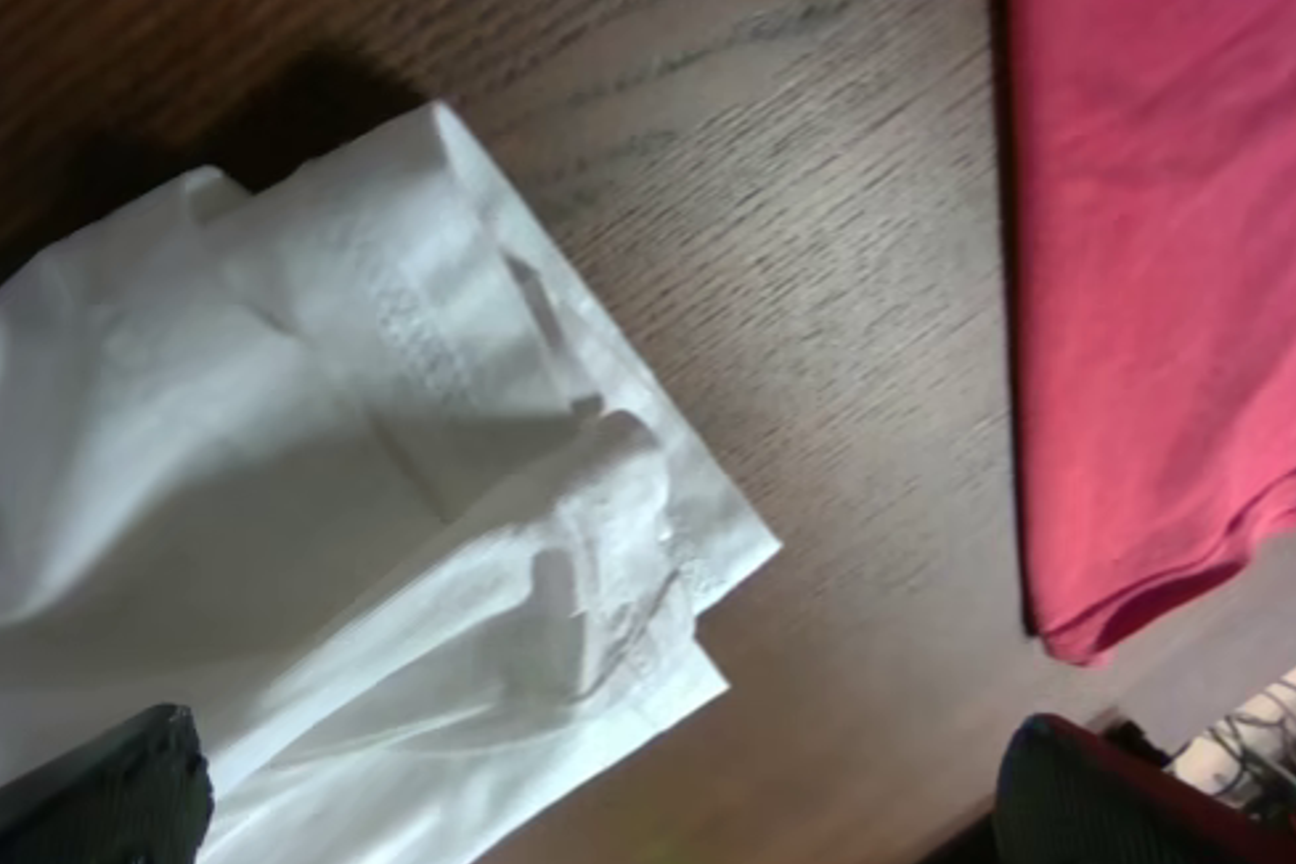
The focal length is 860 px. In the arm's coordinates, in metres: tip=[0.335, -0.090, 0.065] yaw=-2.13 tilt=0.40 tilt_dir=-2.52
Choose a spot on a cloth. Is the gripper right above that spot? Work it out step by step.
Cloth: pixel (287, 481)
Spot straight below the gripper: (498, 529)
Offset right in the picture: about -0.029 m
Offset up in the picture: about 0.002 m
Picture right, in the arm's axes = (cos(yaw), sin(yaw)) = (cos(-2.13), sin(-2.13)) = (-0.531, -0.848)
Picture up, in the arm's axes = (-sin(yaw), cos(yaw)) = (0.848, -0.531)
Move = offset right * picture right + offset up * picture up = -0.029 * (-0.531, -0.848) + 0.002 * (0.848, -0.531) = (0.017, 0.024) m
New position = tip + move = (0.335, -0.090) + (0.017, 0.024) = (0.352, -0.066) m
Length of the move = sqrt(0.017^2 + 0.024^2) = 0.029 m
Lined up (within 0.02 m)? 0.029 >= 0.02, so no
